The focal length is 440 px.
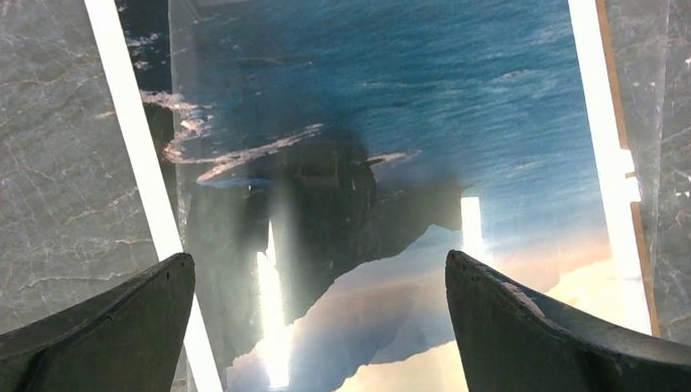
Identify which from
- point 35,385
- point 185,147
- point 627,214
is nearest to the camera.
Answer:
point 35,385

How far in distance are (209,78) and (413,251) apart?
16.5cm

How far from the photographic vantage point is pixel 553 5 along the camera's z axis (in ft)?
0.892

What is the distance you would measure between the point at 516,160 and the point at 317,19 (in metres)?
0.150

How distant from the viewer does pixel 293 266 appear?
273 mm

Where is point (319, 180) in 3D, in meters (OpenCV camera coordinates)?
(-0.016, -0.009, 0.269)

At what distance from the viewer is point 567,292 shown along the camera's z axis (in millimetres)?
287

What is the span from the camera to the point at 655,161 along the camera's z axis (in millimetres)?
288

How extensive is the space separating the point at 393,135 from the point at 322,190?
0.055 metres

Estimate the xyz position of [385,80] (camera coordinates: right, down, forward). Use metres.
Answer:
(0.024, -0.070, 0.268)

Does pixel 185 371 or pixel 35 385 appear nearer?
pixel 35 385

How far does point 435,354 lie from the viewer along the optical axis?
284mm

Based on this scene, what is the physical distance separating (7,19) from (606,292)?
0.411m

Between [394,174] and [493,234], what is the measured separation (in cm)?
7.4

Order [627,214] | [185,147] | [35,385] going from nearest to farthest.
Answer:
[35,385]
[185,147]
[627,214]

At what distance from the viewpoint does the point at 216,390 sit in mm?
276

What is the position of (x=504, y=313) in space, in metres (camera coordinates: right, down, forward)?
(0.036, 0.027, 0.101)

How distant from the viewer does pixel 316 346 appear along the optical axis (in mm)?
278

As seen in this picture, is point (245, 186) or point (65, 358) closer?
point (65, 358)

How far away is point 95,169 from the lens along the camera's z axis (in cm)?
26.3

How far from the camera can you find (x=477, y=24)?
0.884 feet

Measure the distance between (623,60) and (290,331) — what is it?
270 millimetres
